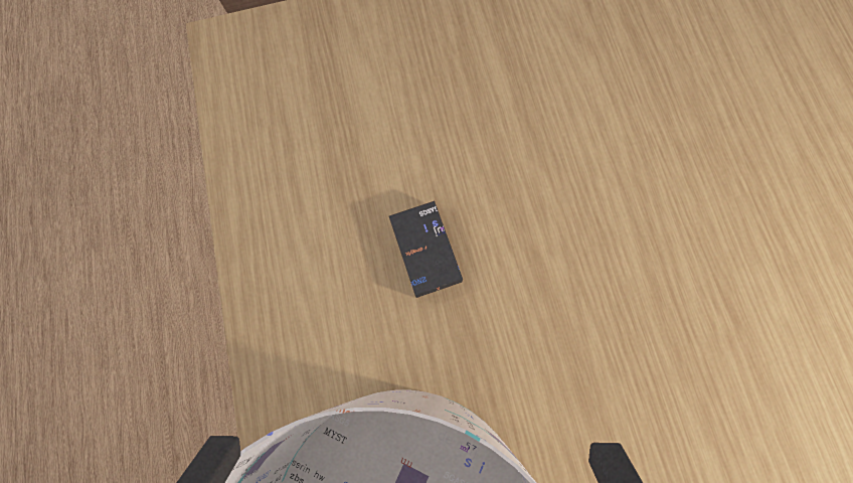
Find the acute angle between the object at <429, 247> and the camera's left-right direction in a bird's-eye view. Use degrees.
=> Approx. 71 deg.
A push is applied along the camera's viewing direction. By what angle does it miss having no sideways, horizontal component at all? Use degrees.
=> Approx. 14 deg.
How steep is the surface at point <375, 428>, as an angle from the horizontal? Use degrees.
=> Approx. 0 deg.
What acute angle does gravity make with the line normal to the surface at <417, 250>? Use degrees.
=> Approx. 0 deg.
